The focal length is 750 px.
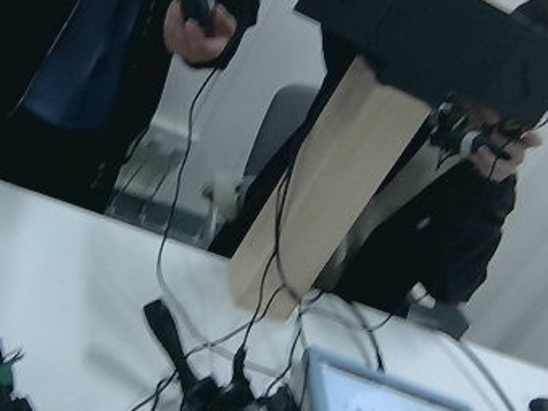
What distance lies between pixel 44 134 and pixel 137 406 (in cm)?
58.1

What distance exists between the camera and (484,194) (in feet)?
4.178

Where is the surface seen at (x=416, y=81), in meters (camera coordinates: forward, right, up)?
(0.990, 0.187, 0.164)

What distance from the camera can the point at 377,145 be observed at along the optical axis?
1.037m

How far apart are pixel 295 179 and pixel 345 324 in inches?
11.61

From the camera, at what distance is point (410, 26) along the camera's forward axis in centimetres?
94.4

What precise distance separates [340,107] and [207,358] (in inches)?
15.30

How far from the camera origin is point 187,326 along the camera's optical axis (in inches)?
41.20

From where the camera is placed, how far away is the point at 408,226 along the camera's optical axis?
145.3 cm

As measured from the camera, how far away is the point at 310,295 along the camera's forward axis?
126.7cm

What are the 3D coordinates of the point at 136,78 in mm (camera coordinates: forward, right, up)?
(1299, -242, 223)

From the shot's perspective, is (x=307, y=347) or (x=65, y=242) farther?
(x=307, y=347)

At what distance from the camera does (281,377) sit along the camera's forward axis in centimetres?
105.6

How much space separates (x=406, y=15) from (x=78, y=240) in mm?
553

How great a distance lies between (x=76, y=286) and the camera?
998mm

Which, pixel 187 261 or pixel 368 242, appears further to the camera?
pixel 368 242

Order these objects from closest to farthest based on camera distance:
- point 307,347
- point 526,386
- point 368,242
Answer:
point 307,347 < point 526,386 < point 368,242

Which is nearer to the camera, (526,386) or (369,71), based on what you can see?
(369,71)

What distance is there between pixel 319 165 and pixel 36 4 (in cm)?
51.5

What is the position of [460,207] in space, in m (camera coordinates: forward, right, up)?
(1.310, 0.321, -0.002)

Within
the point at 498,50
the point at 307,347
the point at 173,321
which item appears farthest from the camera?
the point at 307,347

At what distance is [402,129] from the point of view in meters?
1.029

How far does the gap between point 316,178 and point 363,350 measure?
1.071 ft
